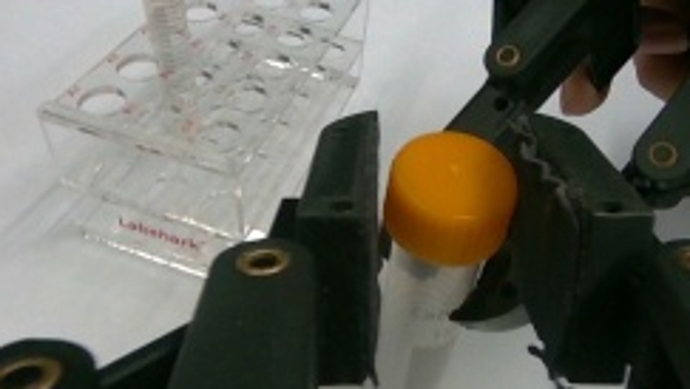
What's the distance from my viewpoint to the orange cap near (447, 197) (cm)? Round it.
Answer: 9
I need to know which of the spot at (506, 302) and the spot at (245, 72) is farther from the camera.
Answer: spot at (245, 72)
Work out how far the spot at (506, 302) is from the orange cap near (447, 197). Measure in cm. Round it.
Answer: 4
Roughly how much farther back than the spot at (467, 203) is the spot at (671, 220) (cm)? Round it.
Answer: 22
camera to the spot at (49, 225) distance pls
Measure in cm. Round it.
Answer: 28
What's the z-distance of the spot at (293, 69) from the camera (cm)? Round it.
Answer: 26
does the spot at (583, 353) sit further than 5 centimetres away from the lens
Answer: Yes.
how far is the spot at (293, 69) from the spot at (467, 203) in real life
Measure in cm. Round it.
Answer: 19
